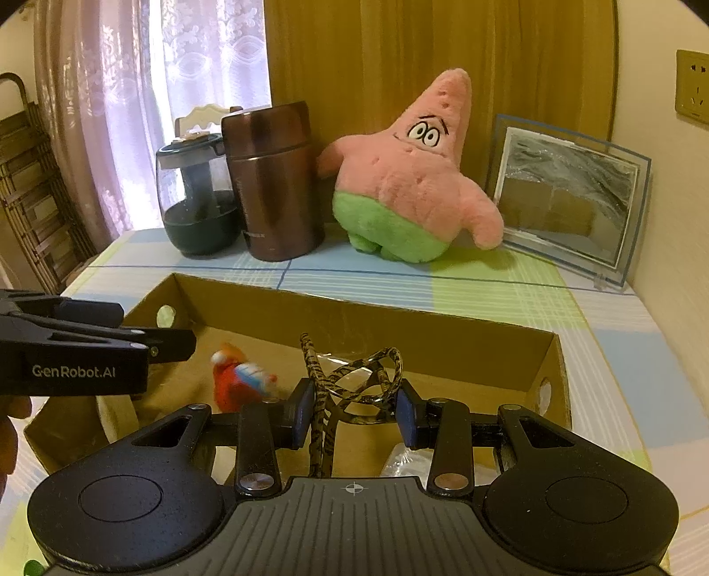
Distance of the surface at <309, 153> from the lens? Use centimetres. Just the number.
36.3
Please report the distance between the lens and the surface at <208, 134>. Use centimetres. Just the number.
36.8
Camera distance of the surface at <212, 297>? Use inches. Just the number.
11.2
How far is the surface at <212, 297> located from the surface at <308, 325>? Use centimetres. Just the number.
9.8
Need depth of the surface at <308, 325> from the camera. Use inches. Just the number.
10.4
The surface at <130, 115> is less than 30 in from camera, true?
nope
